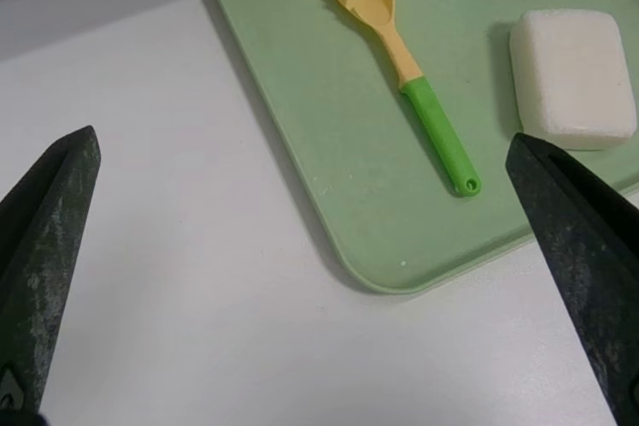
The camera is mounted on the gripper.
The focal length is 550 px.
In a mirror-image copy of this picture, where would the green handle be relative to the white soap bar: right or left?
Answer:
right
Would pushing the green handle away from the white soap bar send it rightward in this image?
Answer:
no
